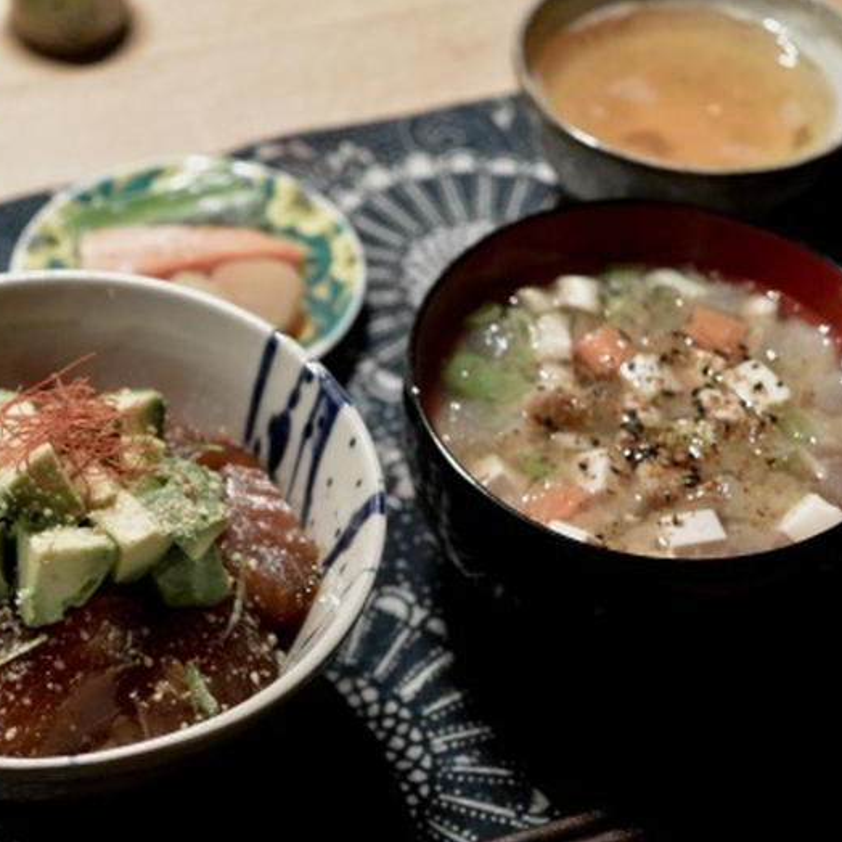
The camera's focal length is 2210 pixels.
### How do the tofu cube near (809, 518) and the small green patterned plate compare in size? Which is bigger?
The small green patterned plate

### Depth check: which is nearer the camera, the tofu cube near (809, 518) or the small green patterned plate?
The tofu cube

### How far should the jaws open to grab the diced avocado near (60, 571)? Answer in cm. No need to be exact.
2 cm

